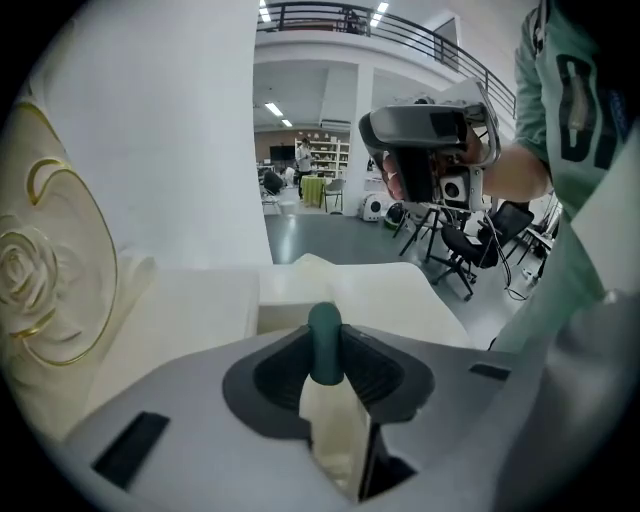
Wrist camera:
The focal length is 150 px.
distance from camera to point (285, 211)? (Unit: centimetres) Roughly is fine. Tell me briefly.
Approximately 270 centimetres.
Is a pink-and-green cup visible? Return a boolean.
false
